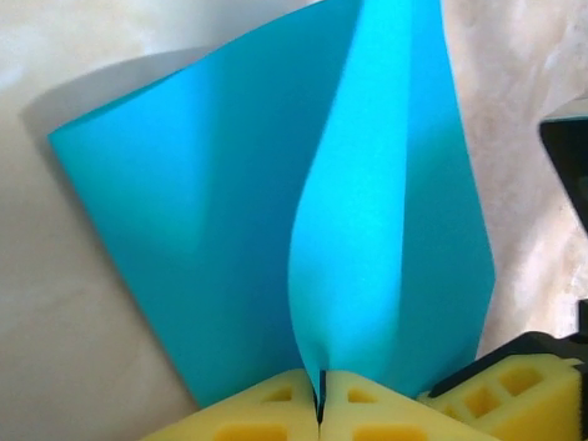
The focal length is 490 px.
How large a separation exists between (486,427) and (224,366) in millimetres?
66

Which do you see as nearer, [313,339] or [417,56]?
[313,339]

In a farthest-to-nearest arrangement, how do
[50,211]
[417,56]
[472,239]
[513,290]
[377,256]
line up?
1. [513,290]
2. [472,239]
3. [417,56]
4. [377,256]
5. [50,211]

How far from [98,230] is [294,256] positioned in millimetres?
28

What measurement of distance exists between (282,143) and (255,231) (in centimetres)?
1.6

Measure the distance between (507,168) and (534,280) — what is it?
0.064 meters

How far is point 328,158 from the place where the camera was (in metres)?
0.072

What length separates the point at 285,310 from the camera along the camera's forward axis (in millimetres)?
92

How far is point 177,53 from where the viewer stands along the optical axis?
0.243ft

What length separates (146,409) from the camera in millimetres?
79

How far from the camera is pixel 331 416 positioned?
0.236 feet

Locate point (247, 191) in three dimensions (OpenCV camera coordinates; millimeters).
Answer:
(-8, -5, 82)

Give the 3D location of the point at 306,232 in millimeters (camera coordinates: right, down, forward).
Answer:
(2, 2, 75)

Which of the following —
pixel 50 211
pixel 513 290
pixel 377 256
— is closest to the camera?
pixel 50 211

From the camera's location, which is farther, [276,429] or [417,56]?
[417,56]

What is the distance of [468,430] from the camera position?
0.222 ft

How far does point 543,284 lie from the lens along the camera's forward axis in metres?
0.214

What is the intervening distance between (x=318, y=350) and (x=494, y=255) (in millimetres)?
108

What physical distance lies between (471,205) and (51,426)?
0.107 m

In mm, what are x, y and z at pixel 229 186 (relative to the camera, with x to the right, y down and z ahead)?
(-10, -5, 79)

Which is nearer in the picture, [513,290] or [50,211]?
[50,211]

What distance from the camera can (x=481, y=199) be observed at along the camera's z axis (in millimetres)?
155

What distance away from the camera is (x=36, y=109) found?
0.062 meters
